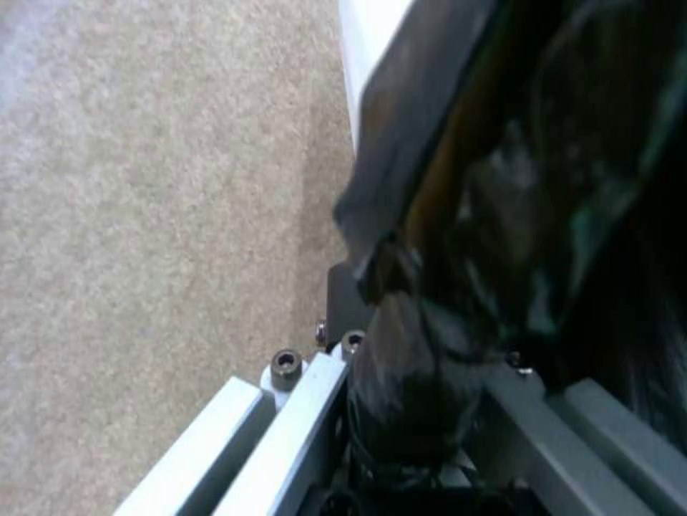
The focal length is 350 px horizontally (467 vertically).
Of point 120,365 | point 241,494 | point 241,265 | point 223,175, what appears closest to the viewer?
point 241,494

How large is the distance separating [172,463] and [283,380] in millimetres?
31

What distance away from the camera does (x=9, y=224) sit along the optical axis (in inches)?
10.01

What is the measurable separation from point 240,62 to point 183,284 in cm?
19.4

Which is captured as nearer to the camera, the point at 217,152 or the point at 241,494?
the point at 241,494

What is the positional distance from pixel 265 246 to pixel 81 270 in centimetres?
12.9

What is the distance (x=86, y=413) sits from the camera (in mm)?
209

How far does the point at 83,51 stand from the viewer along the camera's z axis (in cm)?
33.9

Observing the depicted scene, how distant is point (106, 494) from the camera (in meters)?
0.194

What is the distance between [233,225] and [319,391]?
8.40 inches

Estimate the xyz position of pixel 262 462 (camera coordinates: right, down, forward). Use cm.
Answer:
(-1.5, 2.9, 6.5)

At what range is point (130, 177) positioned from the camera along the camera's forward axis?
0.282m

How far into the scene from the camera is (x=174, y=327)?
23.6 cm

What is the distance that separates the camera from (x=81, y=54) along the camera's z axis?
338 mm

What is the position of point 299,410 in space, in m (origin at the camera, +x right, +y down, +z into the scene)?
(-0.010, 0.025, 0.076)

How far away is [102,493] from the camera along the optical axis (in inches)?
7.63

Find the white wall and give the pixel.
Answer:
(366, 50)

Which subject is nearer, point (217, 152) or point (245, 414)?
point (245, 414)
